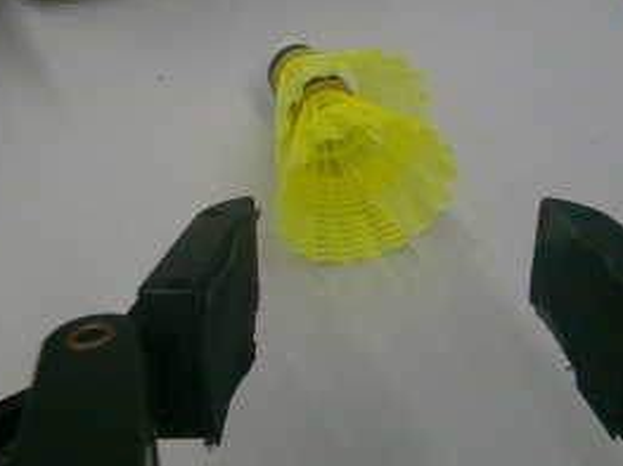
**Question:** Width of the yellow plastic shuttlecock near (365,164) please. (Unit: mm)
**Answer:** 63 mm wide.

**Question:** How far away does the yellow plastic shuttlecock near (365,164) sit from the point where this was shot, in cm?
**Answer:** That's 20.8 cm.

